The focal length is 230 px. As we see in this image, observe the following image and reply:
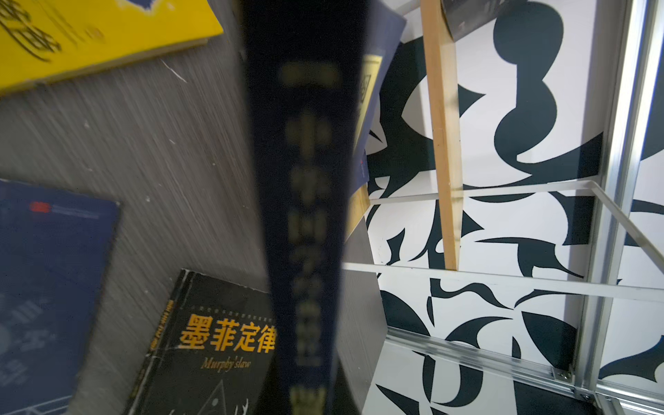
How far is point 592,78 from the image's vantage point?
33.8 cm

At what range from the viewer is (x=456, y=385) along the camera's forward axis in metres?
0.590

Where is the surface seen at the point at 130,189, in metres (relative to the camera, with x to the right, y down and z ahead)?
(-0.150, -0.016, 0.188)

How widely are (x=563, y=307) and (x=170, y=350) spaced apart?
2.299 ft

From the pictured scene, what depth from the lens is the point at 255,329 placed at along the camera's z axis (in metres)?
0.265

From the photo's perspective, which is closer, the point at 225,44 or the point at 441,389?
the point at 225,44

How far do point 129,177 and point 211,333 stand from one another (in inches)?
5.89

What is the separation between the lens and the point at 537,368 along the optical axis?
0.554m

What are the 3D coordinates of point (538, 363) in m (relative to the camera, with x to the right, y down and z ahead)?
(0.531, 0.345, 0.557)

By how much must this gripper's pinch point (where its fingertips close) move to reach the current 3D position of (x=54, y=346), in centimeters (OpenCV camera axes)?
(-16.4, 3.0, 5.1)

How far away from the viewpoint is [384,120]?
19.56 inches

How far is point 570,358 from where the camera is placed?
0.516 m

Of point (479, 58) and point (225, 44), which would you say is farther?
point (479, 58)

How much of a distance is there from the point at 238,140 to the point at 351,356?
18.29 inches

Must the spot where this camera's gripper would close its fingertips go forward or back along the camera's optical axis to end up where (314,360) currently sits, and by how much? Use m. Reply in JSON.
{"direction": "back", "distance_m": 0.039}

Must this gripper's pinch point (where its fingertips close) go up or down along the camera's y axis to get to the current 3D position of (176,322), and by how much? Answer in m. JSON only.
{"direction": "down", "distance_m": 0.040}

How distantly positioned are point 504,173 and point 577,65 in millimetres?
168

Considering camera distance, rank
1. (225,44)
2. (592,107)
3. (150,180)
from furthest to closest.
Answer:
1. (592,107)
2. (225,44)
3. (150,180)

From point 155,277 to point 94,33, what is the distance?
0.173 m

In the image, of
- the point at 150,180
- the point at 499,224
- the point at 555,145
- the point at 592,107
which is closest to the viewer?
the point at 150,180

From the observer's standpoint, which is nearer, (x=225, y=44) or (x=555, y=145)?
(x=225, y=44)

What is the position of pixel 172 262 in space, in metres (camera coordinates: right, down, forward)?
(-0.132, 0.045, 0.212)

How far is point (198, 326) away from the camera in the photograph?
0.215 m

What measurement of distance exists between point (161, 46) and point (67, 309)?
191 mm

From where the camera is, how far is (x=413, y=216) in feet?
1.832

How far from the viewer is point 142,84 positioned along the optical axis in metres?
0.195

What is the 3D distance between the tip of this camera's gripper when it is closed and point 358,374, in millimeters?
536
